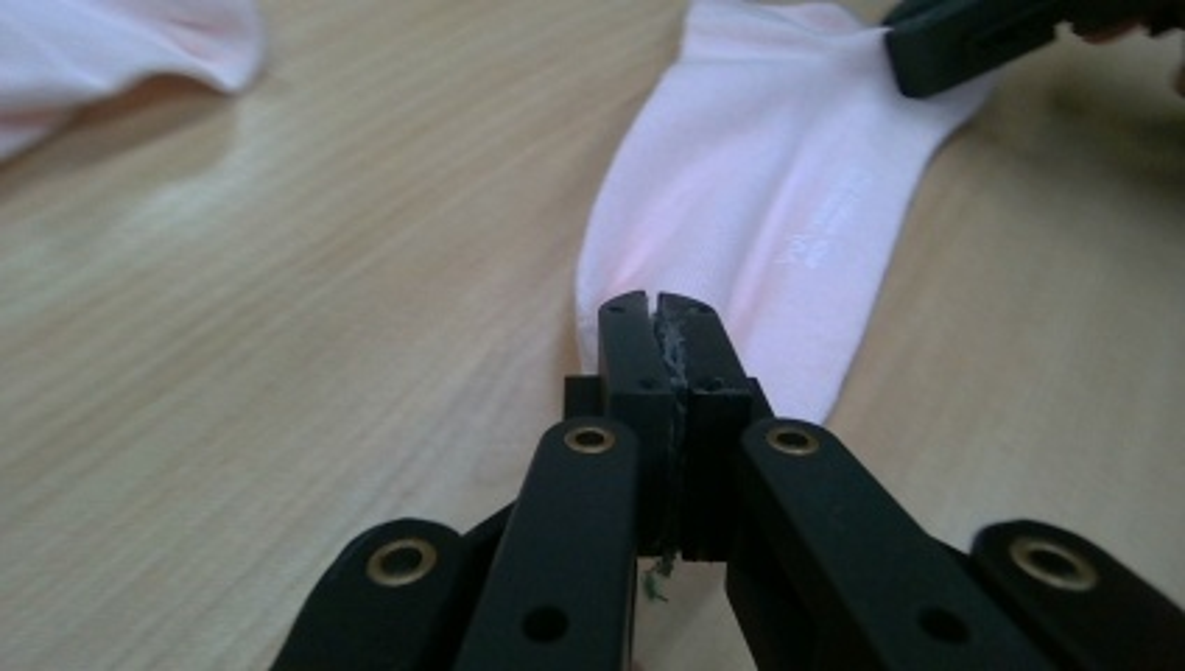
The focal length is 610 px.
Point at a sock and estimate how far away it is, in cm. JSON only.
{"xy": [761, 197], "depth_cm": 14.2}
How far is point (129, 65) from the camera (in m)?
0.133
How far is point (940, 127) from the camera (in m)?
0.184
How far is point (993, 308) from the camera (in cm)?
15.6
